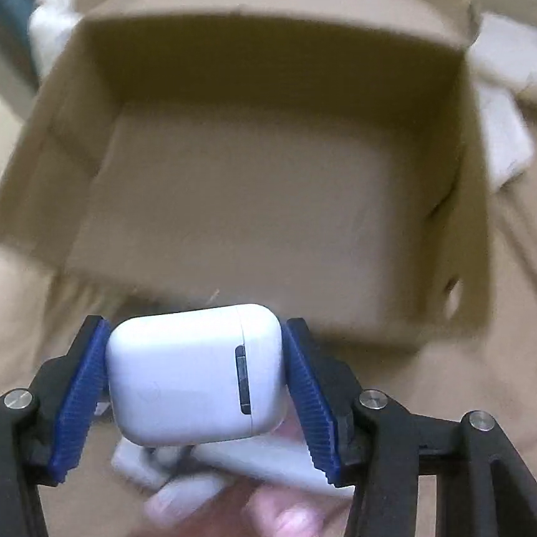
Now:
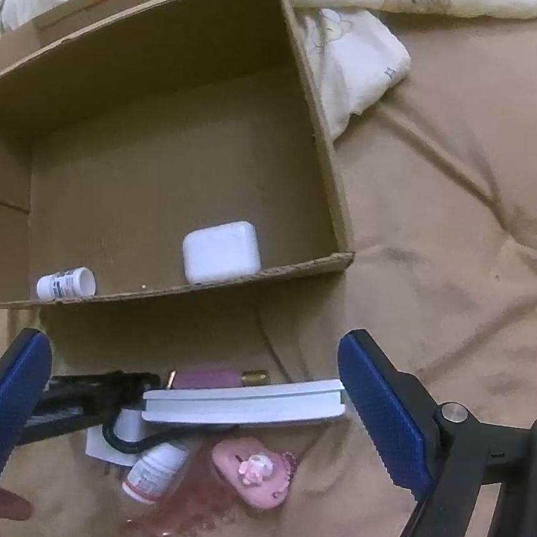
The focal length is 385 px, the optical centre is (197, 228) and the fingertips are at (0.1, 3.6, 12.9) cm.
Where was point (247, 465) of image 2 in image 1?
[281, 515]
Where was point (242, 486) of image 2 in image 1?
[270, 532]
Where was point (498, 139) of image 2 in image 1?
out of view
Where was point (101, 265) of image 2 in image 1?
[171, 259]
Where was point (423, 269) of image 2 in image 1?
[486, 369]
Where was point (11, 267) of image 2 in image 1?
[65, 221]
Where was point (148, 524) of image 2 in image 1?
out of view
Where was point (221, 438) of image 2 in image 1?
[261, 480]
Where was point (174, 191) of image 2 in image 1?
[273, 209]
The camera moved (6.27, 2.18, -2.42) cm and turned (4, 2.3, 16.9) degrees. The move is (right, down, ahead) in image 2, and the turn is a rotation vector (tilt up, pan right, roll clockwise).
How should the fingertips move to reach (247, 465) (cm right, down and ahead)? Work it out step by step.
Match in image 1: (281, 515)
Lens distortion: too large to triangulate
Depth ≈ 19.1 cm
Right of the camera ≈ 2.9 cm
Down from the camera ≈ 13.7 cm
From the fingertips = (right, down, depth) − fingertips = (2.9, 13.7, 19.1) − (0.1, 3.6, 12.9) = (2.8, 10.1, 6.2) cm
Is that point where the fingertips would close? no
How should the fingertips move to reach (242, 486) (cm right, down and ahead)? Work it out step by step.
Match in image 1: (270, 532)
Lens distortion: too large to triangulate
Depth ≈ 18.6 cm
Right of the camera ≈ 2.6 cm
Down from the camera ≈ 14.9 cm
From the fingertips = (right, down, depth) − fingertips = (2.6, 14.9, 18.6) − (0.1, 3.6, 12.9) = (2.5, 11.3, 5.7) cm
Is that point where the fingertips would close? no
